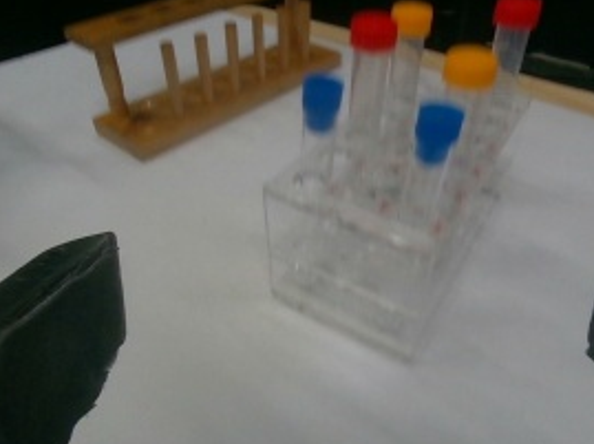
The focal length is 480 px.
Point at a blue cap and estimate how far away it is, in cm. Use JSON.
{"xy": [321, 85], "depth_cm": 18.5}
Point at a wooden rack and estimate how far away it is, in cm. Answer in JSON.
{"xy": [149, 122], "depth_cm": 37.6}
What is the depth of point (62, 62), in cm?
51.1
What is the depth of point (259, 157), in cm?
36.4
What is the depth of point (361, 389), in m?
0.214
